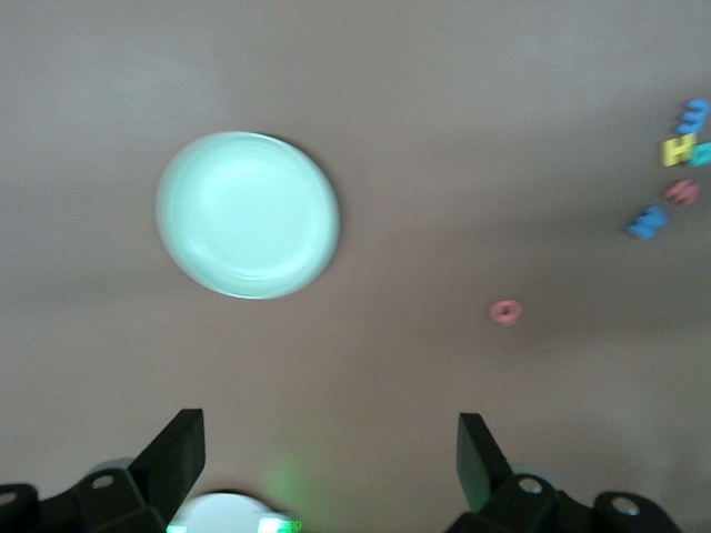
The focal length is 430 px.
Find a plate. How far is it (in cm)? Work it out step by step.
Location: (248, 208)
Edge pixels: (247, 132), (247, 298)
Span in pixels = 298 − 132 = 166 px
Physical span ≈ 19.9 cm
Distance = focal length × physical span / span in pixels = 430 × 19.9 / 166 = 51.5 cm
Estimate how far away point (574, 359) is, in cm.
62.2
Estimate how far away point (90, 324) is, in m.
0.569
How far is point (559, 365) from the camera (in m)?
0.624
